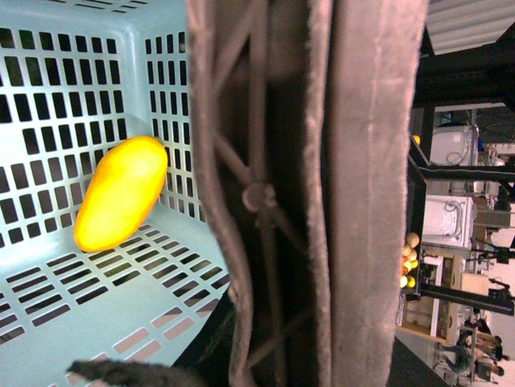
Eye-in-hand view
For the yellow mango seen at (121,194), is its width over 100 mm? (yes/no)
No.
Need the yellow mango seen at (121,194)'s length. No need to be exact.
115 mm.
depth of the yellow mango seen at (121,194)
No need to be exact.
286 mm.
